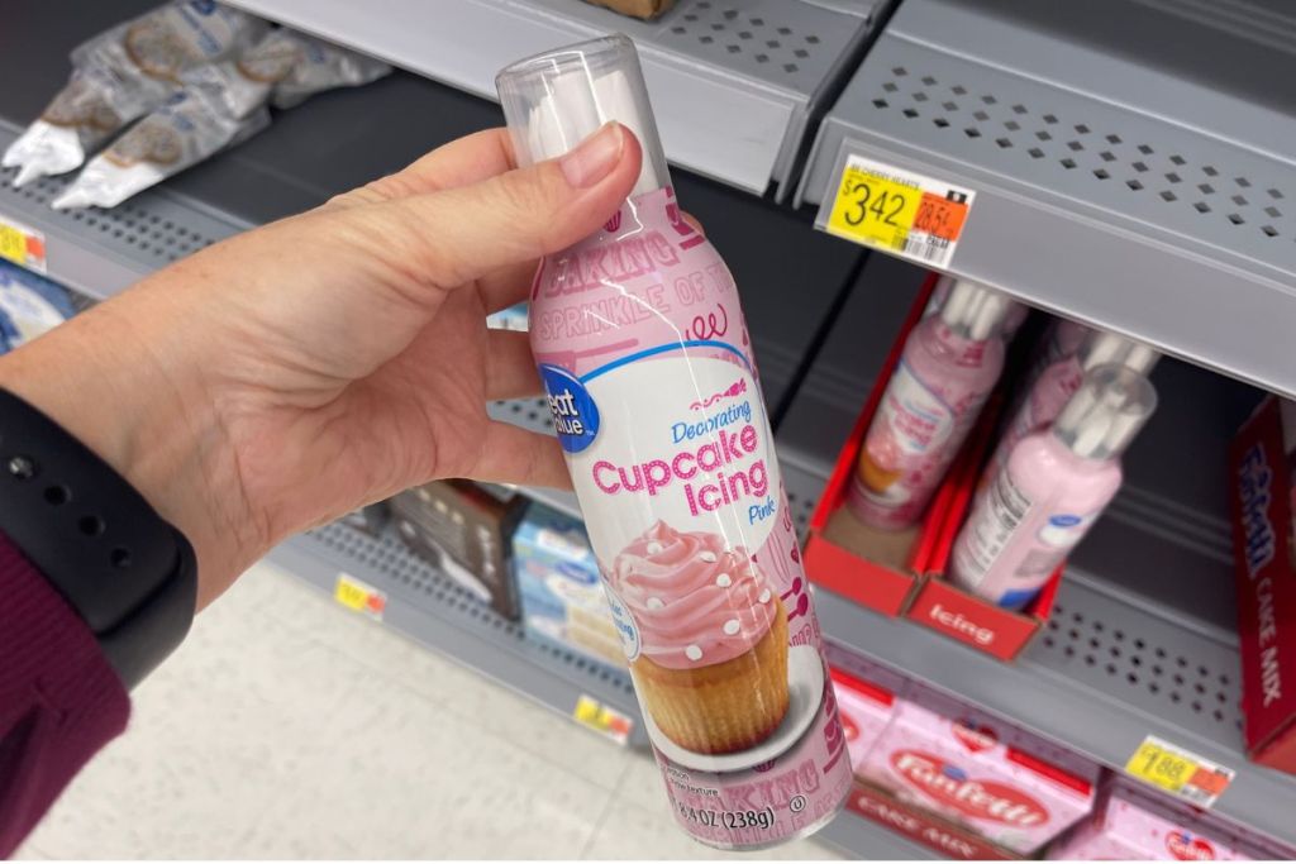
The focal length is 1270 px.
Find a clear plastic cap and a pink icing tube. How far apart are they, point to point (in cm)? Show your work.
Clear plastic cap: at (581, 103), depth ≈ 30.2 cm
Pink icing tube: at (679, 477), depth ≈ 30.7 cm
Difference in the image plane ≈ 9.2 cm
Depth difference = 30.7 - 30.2 = 0.5 cm
Total distance = √(difference in the image plane² + depth difference²) = √(9.2² + 0.5²) = 9.2 cm
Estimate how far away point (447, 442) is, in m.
0.406
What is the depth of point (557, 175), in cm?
29.7
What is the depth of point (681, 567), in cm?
31.2
